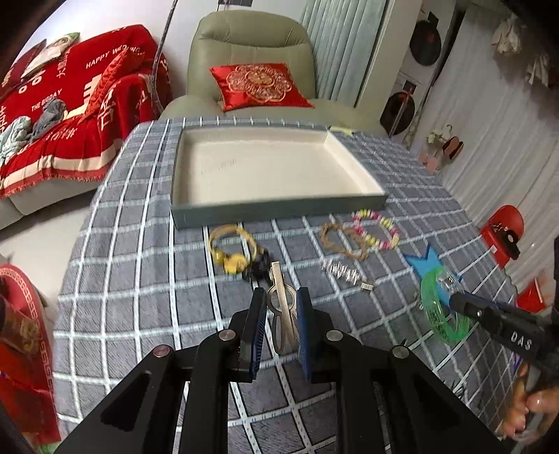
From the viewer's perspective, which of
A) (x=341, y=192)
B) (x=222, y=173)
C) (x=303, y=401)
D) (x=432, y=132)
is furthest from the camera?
(x=432, y=132)

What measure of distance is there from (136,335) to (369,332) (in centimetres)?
21.8

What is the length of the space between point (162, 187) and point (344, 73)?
1.278 metres

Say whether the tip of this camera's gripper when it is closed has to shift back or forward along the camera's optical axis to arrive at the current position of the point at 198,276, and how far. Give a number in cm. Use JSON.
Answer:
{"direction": "forward", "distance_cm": 6.2}

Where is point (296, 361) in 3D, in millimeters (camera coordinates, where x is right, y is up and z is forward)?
(12, -103, 159)

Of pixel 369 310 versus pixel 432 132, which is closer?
pixel 369 310

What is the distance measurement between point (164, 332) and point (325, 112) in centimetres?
101.6

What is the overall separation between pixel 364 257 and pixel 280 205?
115mm

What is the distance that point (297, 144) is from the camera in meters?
0.396

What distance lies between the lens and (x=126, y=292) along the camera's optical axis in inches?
6.44

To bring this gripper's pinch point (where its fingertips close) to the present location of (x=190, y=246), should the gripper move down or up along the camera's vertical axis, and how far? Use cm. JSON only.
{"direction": "up", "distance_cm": 2.7}

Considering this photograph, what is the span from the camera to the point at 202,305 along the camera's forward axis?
0.175 metres

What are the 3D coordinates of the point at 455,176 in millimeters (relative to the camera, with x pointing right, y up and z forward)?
(1853, 663, 1683)

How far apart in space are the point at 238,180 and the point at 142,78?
0.795 m

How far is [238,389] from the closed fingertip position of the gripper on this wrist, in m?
0.089

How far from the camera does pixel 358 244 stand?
257 millimetres

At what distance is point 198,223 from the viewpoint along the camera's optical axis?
0.221 metres

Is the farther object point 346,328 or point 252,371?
point 346,328

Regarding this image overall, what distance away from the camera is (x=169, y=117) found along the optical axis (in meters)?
0.555

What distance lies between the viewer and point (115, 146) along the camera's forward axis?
0.623 meters

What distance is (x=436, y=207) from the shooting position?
0.377m

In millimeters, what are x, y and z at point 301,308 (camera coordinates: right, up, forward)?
(9, -32, 94)

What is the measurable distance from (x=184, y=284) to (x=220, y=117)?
1.368ft

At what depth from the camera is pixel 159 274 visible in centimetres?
18.4

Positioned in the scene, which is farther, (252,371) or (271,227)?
(271,227)

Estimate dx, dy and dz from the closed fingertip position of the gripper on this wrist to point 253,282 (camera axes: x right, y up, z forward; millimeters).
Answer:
(-27, -7, 70)

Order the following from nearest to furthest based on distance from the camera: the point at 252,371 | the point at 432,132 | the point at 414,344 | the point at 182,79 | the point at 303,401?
the point at 252,371, the point at 303,401, the point at 414,344, the point at 182,79, the point at 432,132
